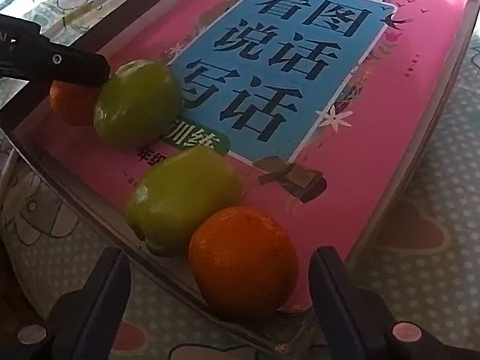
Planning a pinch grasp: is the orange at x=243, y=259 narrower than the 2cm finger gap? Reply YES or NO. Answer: NO
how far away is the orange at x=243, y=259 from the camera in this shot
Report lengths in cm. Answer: 12.3cm
